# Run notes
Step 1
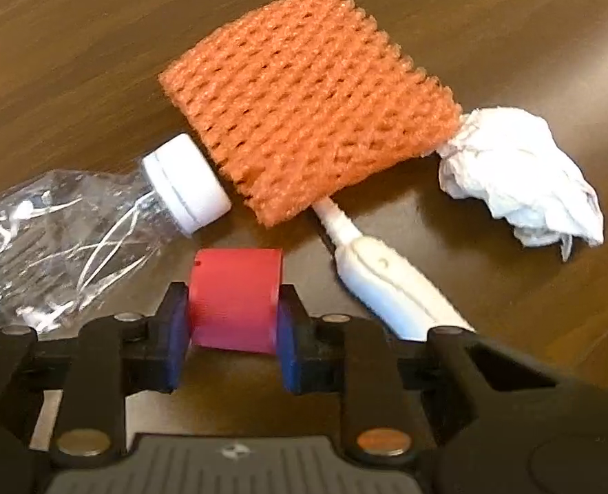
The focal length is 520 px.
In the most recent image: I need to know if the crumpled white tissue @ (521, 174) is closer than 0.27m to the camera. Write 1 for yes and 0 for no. 1
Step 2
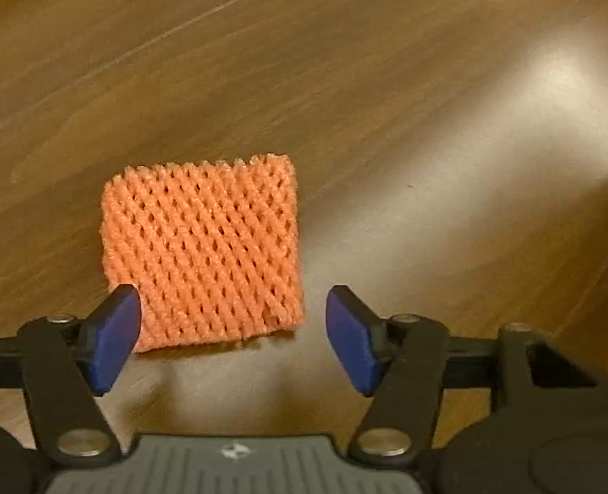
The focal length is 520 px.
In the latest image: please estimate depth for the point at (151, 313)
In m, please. 0.211m
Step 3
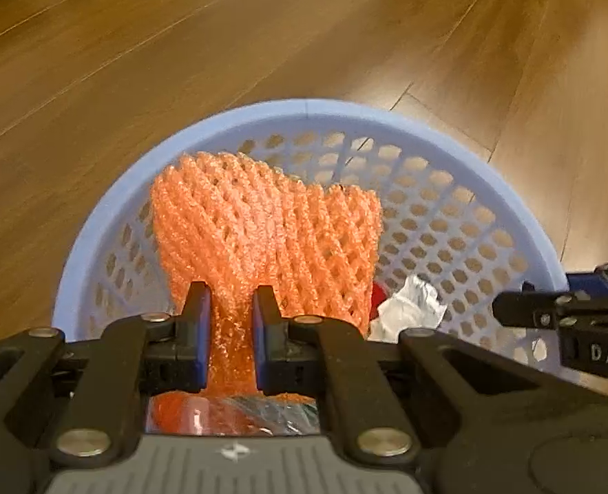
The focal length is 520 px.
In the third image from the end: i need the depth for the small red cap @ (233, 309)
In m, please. 0.139m
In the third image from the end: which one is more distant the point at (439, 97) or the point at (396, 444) The point at (439, 97)
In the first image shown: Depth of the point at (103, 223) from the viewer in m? 0.168m
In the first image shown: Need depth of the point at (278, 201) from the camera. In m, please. 0.162m
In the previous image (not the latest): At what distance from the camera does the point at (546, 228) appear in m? 0.276m
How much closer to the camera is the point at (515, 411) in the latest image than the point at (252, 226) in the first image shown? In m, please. 0.124m
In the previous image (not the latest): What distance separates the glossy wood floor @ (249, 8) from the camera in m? 0.304m
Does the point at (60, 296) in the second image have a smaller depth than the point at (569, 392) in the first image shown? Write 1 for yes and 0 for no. 0
